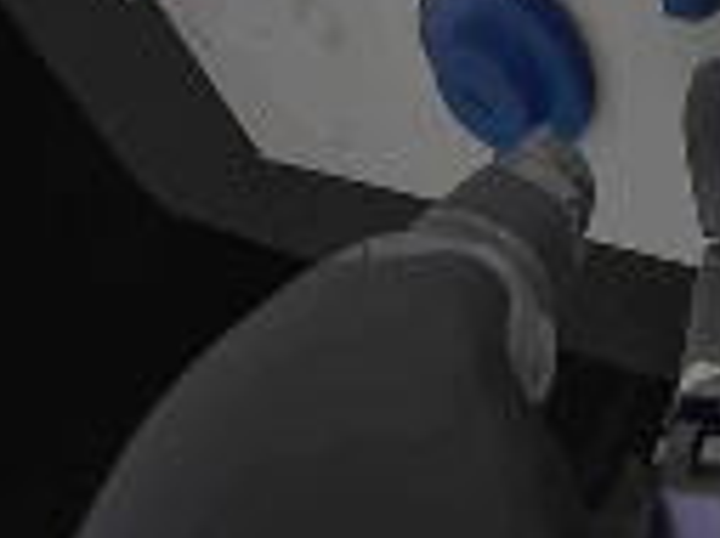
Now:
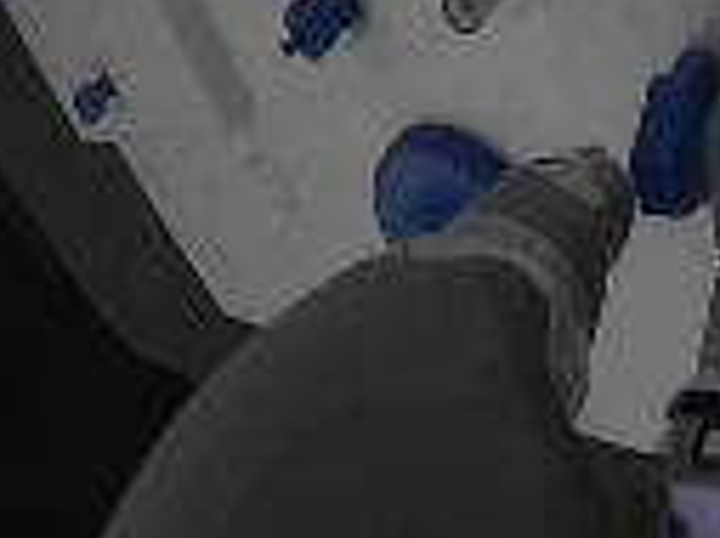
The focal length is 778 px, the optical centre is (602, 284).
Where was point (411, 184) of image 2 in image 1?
[454, 9]
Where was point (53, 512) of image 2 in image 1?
[86, 379]
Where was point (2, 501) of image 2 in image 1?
[36, 372]
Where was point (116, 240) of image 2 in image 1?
[153, 97]
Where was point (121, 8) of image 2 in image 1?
out of view
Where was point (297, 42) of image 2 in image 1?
out of view
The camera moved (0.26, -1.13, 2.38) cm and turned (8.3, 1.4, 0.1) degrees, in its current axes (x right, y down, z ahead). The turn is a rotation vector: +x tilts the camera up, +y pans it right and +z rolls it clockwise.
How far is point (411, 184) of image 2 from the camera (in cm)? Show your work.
In image 1: (454, 9)
Lens distortion: too large to triangulate
Depth by eye ~ 21.2 cm
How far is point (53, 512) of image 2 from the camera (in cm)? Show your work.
In image 1: (86, 379)
Lens distortion: too large to triangulate
Depth by eye ~ 123.4 cm
